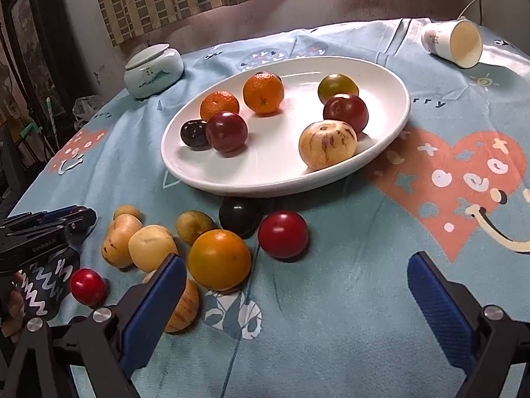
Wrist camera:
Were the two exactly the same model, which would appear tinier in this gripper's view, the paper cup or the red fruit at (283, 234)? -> the paper cup
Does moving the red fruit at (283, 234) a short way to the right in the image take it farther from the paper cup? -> no
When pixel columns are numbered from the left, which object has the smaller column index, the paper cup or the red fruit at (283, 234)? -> the red fruit
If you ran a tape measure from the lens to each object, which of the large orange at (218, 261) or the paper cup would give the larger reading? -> the paper cup
